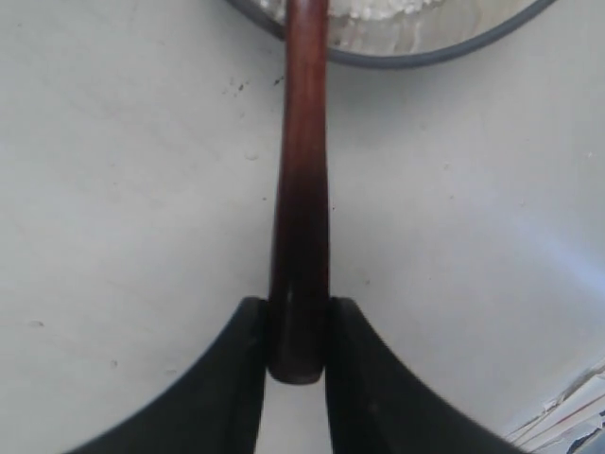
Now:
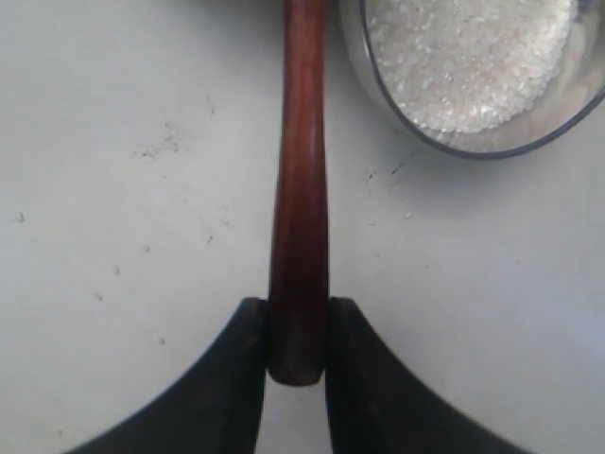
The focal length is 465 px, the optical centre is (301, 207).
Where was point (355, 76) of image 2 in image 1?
out of view
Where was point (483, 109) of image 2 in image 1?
out of view
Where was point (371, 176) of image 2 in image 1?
[242, 87]
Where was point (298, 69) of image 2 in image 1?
moved
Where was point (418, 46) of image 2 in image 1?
out of view
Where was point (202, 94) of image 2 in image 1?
out of view
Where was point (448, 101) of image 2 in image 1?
out of view
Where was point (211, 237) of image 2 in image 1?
out of view
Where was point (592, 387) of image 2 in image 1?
[522, 321]
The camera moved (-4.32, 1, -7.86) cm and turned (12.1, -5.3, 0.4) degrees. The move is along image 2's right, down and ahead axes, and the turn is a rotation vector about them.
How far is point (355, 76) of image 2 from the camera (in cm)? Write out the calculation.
In image 1: out of view, so can't triangulate
Depth by eye ≈ 22.4 cm
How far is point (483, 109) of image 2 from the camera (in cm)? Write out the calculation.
In image 1: out of view, so can't triangulate
Depth by eye ≈ 20.1 cm
